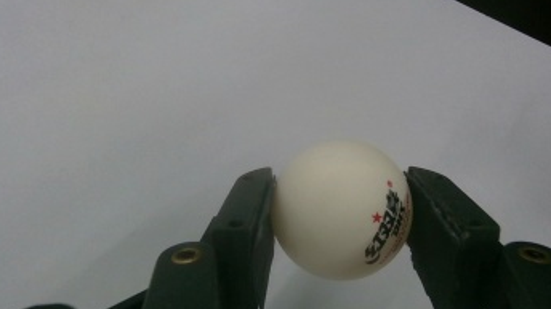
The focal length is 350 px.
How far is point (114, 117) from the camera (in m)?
0.185
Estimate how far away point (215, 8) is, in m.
0.265
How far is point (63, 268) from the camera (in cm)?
13.6
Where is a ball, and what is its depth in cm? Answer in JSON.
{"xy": [340, 208], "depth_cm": 7.1}
